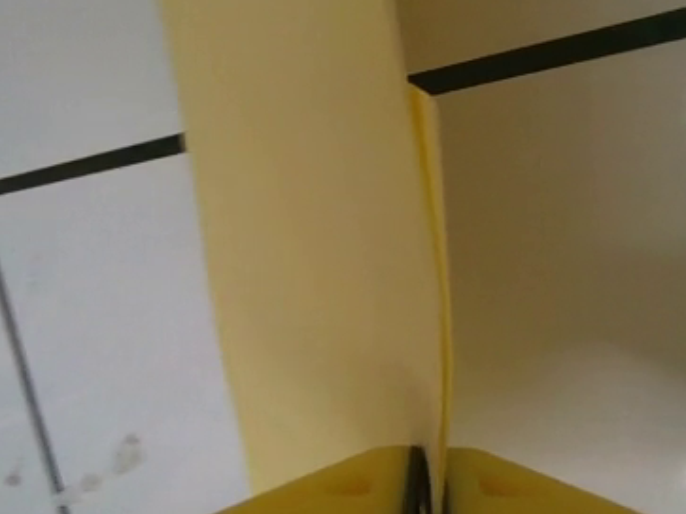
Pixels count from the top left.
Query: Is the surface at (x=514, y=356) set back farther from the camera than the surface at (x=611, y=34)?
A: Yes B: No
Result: A
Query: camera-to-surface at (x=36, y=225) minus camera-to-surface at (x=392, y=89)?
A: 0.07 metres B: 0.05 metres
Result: A
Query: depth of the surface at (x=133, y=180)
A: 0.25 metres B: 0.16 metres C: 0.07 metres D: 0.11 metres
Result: B
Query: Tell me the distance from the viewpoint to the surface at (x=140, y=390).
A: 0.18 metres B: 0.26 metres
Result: A
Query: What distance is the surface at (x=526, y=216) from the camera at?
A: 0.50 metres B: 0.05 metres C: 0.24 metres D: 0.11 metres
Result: D
